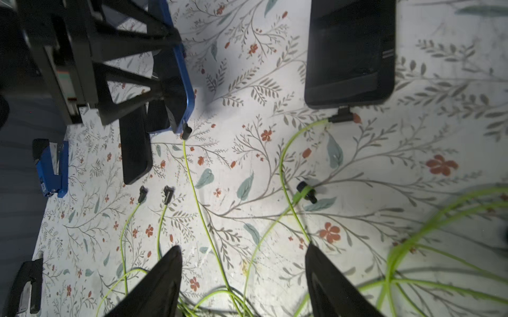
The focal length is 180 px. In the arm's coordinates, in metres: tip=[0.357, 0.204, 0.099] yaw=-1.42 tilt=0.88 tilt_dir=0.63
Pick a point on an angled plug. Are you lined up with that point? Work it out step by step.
Angled plug: pixel (340, 117)
Spot straight below the gripper: (290, 238)
Gap right in the picture ≈ 0.054 m
Gap up in the picture ≈ 0.099 m
Picture right, in the arm's axes = (cos(yaw), sin(yaw)) = (cos(-1.42), sin(-1.42)) = (0.150, -0.989)
Picture up, in the arm's axes = (-sin(yaw), cos(yaw)) = (0.989, 0.150)
Move = gap right × picture right + gap up × picture up = 0.054 × (0.150, -0.989) + 0.099 × (0.989, 0.150) = (0.106, -0.039) m
Target = tip + move = (0.357, 0.204) + (0.106, -0.039) = (0.463, 0.165) m
Distance to move = √(0.106² + (-0.039)²) = 0.113 m
Lined up (within 0.02 m)? 0.113 ≥ 0.02, so no
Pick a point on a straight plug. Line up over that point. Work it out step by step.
Straight plug: pixel (186, 132)
Spot straight below the gripper: (290, 238)
Gap right in the picture ≈ -0.087 m
Gap up in the picture ≈ 0.095 m
Picture right, in the arm's axes = (cos(yaw), sin(yaw)) = (cos(-1.42), sin(-1.42)) = (0.150, -0.989)
Picture up, in the arm's axes = (-sin(yaw), cos(yaw)) = (0.989, 0.150)
Move = gap right × picture right + gap up × picture up = -0.087 × (0.150, -0.989) + 0.095 × (0.989, 0.150) = (0.081, 0.100) m
Target = tip + move = (0.357, 0.204) + (0.081, 0.100) = (0.438, 0.304) m
Distance to move = √(0.081² + 0.100²) = 0.129 m
Lined up already (within 0.02 m)? 0.129 ≥ 0.02, so no
